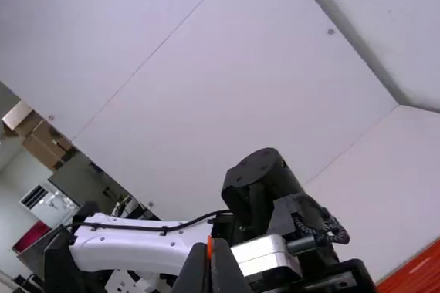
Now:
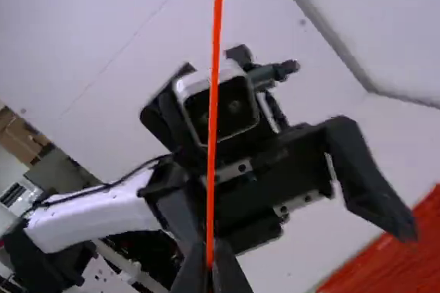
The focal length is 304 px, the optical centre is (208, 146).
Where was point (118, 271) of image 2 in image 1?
[137, 279]
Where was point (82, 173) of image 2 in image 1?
[104, 178]
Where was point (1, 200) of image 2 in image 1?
[24, 201]
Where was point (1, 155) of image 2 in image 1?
[25, 158]
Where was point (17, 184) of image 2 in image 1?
[39, 187]
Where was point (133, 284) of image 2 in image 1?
out of view
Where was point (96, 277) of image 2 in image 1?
[119, 290]
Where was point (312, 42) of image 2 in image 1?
[340, 52]
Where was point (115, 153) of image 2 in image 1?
[139, 161]
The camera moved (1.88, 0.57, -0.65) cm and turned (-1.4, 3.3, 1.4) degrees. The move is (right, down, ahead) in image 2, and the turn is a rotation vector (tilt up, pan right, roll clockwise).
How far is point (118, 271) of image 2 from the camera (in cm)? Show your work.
In image 1: (137, 279)
Lens distortion: small
With the camera's turn undone = (137, 279) rotated by (1.4, -3.3, -1.4) degrees = (122, 274)
Disparity in x = 122 − 118 = 4 px, too small to triangulate
Depth by eye ≈ 125.8 cm
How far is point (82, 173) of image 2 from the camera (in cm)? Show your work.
In image 1: (104, 178)
Lens distortion: small
With the camera's turn undone = (104, 178) rotated by (1.4, -3.3, -1.4) degrees = (85, 174)
Disparity in x = 85 − 82 = 3 px, too small to triangulate
Depth by eye ≈ 184.4 cm
